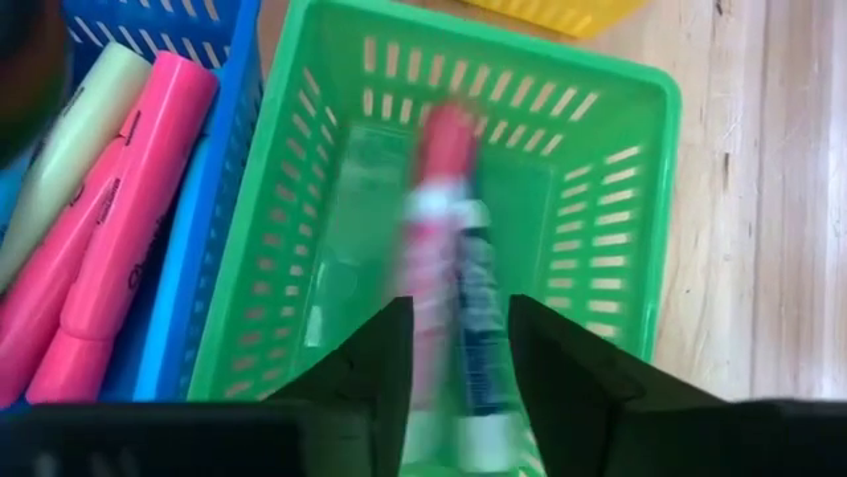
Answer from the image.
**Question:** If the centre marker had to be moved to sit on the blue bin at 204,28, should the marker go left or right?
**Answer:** left

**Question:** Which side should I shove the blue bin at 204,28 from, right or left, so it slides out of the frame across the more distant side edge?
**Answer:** left

